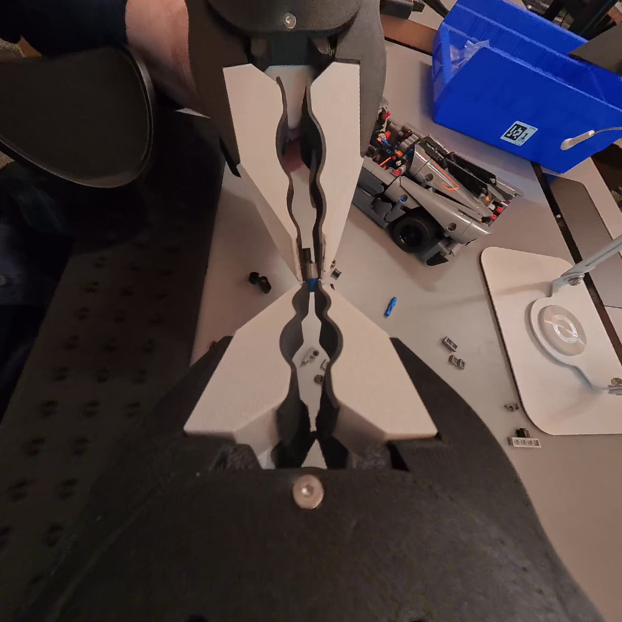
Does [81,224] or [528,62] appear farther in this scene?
[528,62]

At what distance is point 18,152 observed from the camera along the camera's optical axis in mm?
155

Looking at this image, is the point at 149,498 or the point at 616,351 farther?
the point at 616,351

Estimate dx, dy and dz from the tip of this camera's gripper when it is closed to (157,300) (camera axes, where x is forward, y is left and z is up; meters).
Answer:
(0.051, 0.120, -0.007)

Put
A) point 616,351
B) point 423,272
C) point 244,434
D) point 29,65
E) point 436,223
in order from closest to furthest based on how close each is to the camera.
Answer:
point 244,434 → point 29,65 → point 436,223 → point 423,272 → point 616,351

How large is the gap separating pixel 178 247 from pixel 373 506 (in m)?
0.235

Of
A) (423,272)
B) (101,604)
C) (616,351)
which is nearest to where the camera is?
(101,604)

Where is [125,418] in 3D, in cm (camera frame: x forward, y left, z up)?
(17.1, 12.2, -7.1)

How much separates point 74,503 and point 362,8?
0.984ft

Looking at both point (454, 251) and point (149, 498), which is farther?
point (454, 251)

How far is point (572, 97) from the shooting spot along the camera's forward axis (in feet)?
1.195

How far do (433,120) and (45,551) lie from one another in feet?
2.082

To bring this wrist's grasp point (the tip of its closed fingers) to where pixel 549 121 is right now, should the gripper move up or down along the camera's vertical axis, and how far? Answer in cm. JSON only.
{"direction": "up", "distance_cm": 27.4}

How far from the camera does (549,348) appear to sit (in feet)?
0.977

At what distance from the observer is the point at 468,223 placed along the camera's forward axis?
10.14 inches

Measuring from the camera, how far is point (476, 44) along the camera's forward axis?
0.405 m

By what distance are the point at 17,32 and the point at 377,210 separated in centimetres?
34.6

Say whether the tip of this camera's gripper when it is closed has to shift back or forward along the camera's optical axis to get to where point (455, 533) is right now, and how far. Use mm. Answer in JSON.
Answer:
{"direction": "back", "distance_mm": 108}

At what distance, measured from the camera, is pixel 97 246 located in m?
0.208

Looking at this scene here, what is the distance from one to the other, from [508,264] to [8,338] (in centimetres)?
49.4

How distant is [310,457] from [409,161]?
0.309m

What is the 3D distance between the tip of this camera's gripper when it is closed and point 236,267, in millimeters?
127

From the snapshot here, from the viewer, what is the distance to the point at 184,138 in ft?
0.884

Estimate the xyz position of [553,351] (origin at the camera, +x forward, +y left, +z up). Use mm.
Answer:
(298, -276, -46)

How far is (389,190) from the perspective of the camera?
279 millimetres

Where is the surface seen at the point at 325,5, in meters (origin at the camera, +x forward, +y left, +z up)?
(0.116, -0.007, 0.136)

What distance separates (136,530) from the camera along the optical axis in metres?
0.044
